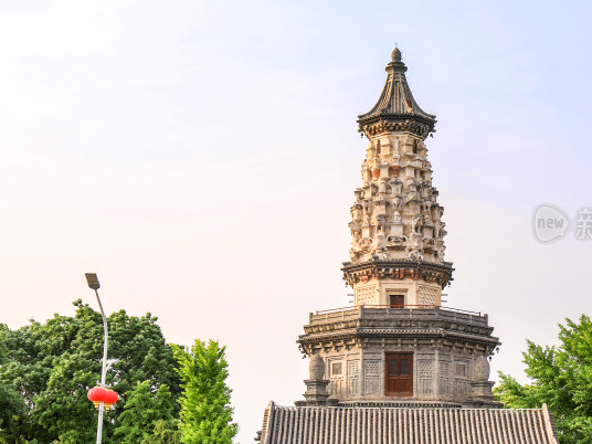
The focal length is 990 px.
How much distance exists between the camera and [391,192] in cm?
4589

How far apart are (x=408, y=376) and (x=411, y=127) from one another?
12.1 meters

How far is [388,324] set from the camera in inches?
1641

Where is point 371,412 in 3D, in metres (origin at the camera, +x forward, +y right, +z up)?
(34.81, 2.67, -6.72)

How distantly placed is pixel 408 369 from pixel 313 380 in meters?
4.04

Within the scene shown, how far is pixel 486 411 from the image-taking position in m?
34.4

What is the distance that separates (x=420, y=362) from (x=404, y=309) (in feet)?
7.95

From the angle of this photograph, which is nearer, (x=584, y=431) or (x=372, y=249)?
(x=584, y=431)

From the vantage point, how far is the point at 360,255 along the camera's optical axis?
149ft

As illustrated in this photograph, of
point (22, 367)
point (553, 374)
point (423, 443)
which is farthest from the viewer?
point (22, 367)

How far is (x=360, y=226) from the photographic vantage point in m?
46.0

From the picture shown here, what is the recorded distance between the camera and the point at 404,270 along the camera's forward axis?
44.2 meters

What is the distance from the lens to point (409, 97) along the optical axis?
47197 millimetres

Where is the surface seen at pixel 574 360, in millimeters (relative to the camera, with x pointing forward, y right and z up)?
(39980, 11391, -5663)

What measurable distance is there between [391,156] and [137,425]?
1674cm

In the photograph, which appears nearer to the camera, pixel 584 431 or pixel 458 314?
pixel 584 431

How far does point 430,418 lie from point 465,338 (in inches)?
320

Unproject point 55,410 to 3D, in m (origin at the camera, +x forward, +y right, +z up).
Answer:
(45.62, -10.94, -8.59)

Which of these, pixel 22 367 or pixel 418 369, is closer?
pixel 418 369

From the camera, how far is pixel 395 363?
136 ft

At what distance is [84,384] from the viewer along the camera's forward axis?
1840 inches

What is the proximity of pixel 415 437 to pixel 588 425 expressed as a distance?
7.52m

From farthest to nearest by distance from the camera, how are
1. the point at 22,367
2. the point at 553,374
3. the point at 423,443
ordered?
1. the point at 22,367
2. the point at 553,374
3. the point at 423,443
